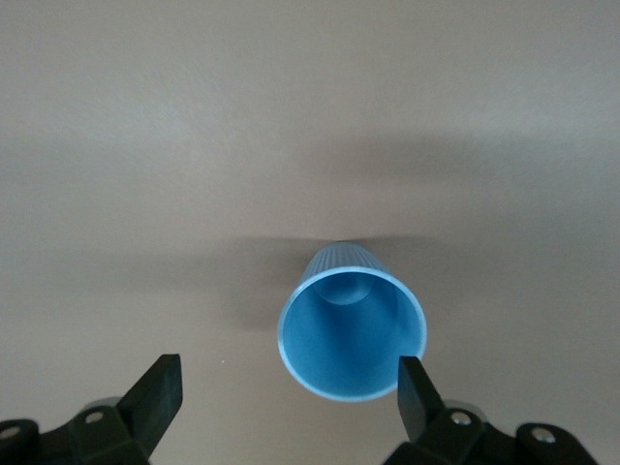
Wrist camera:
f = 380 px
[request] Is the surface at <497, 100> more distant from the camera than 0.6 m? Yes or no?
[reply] No
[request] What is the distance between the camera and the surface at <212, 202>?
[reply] ~0.290 m
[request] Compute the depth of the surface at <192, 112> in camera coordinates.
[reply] ~0.274 m
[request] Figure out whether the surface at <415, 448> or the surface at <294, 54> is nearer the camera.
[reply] The surface at <415, 448>
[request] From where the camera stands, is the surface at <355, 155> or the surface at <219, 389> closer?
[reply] The surface at <355, 155>
